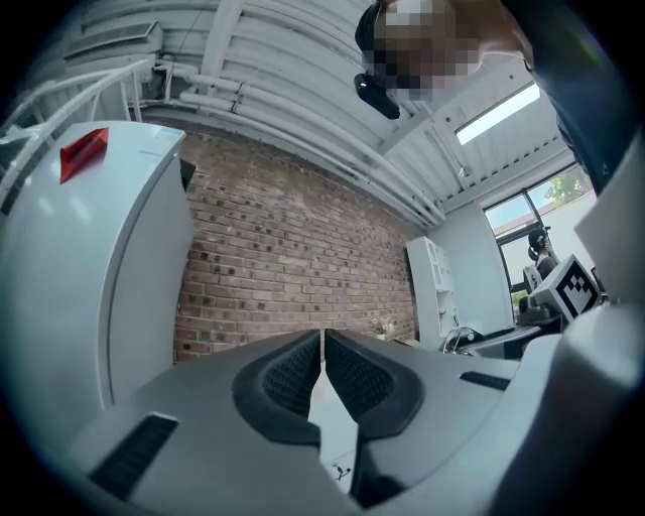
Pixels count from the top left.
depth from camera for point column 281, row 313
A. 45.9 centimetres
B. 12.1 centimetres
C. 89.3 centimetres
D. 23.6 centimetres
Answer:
C
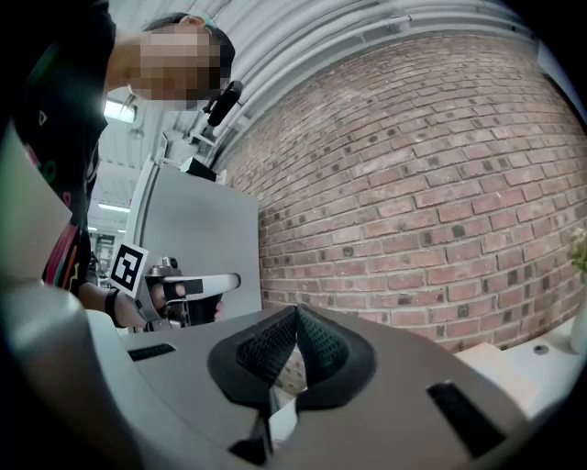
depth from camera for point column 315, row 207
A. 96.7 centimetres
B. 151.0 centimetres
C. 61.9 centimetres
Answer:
C
